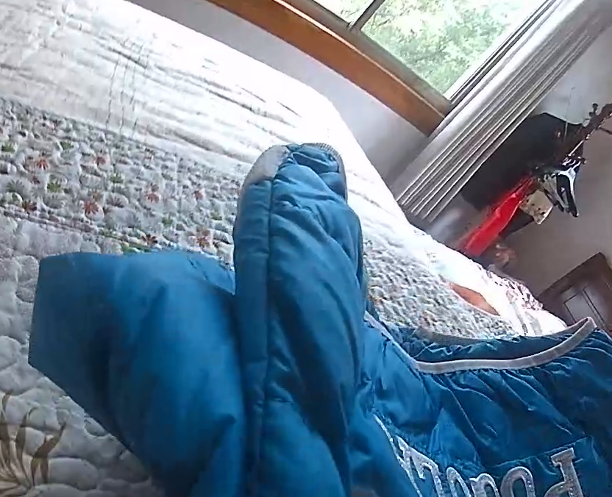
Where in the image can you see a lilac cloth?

No lilac cloth in view, so I can't say.

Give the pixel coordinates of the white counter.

I can't answer that: there isn't a white counter in the photo.

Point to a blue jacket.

285,417

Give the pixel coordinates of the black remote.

I can't see the black remote here.

